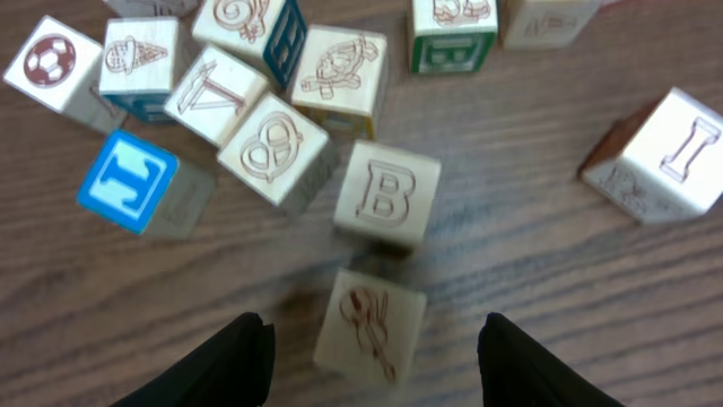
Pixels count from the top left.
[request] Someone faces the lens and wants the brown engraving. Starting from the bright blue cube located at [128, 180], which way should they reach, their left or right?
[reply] Left.
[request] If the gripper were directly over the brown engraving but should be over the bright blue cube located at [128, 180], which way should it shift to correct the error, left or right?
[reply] Left.
